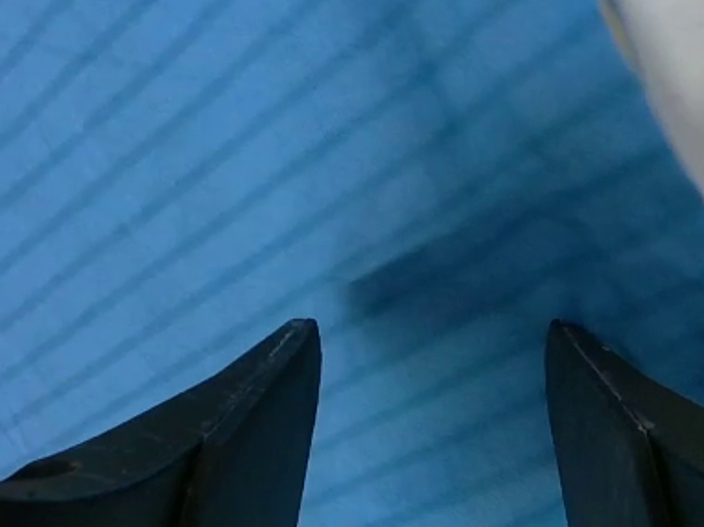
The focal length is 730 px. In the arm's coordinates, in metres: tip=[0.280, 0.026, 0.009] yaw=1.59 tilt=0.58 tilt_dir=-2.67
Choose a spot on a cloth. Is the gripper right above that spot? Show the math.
Cloth: at (242, 63)
Spot straight below the gripper: (436, 326)
Error right in the picture ≈ -0.041 m
Error up in the picture ≈ 0.054 m
Picture right, in the arm's axes = (cos(yaw), sin(yaw)) = (cos(1.59), sin(1.59)) = (-0.019, 1.000)
Picture up, in the arm's axes = (-sin(yaw), cos(yaw)) = (-1.000, -0.019)
Move = error right × picture right + error up × picture up = -0.041 × (-0.019, 1.000) + 0.054 × (-1.000, -0.019) = (-0.053, -0.042) m
New position = tip + move = (0.280, 0.026) + (-0.053, -0.042) = (0.227, -0.016) m
Length of the move = √((-0.053)² + (-0.042)²) = 0.068 m
Lined up (within 0.02 m)? 0.068 ≥ 0.02, so no
